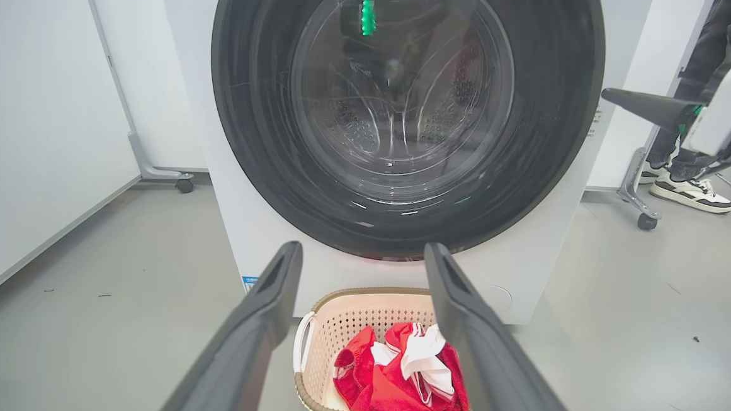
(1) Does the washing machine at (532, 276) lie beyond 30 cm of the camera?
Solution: Yes.
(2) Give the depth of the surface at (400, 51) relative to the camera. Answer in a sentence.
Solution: Seen from the camera, the surface at (400, 51) lies at a depth of 40.8 cm.
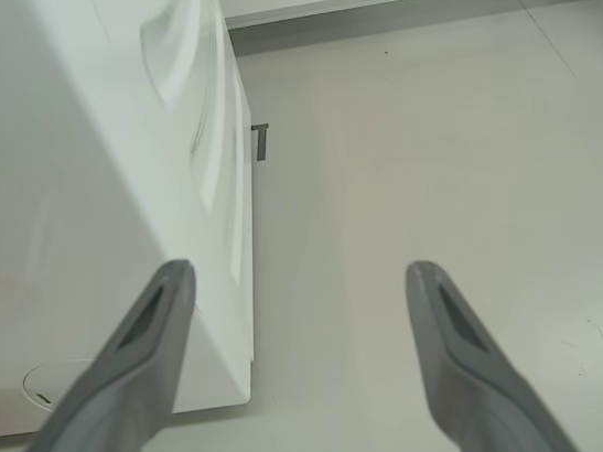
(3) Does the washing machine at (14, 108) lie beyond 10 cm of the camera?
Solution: Yes.
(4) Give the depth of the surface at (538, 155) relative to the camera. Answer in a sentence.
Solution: Seen from the camera, the surface at (538, 155) lies at a depth of 64.7 cm.
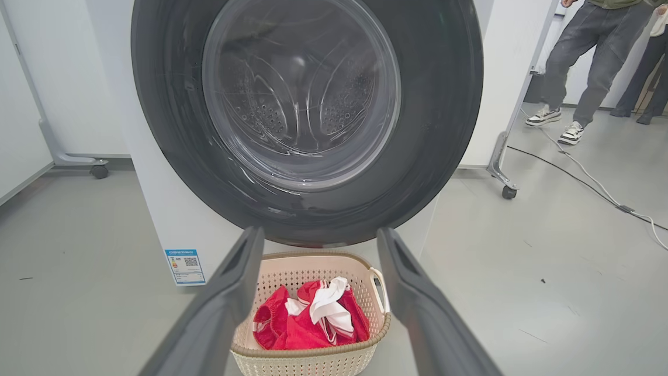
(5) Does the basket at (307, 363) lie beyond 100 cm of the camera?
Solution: No.
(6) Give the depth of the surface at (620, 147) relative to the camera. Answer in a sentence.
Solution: Seen from the camera, the surface at (620, 147) lies at a depth of 189.2 cm.
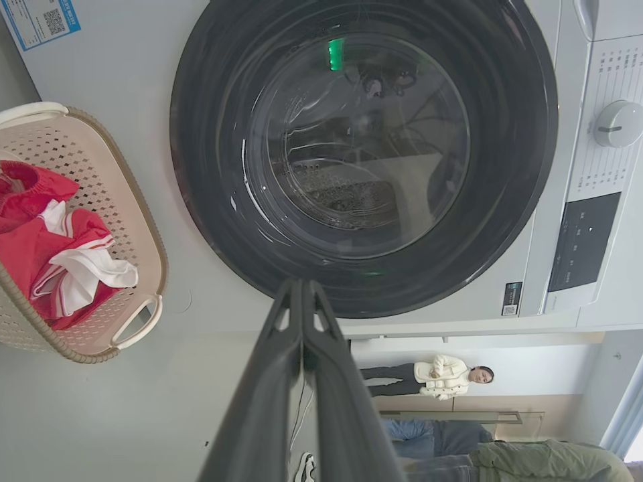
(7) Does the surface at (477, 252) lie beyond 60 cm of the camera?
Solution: No.
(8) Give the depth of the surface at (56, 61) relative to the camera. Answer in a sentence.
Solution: Seen from the camera, the surface at (56, 61) lies at a depth of 34.0 cm.
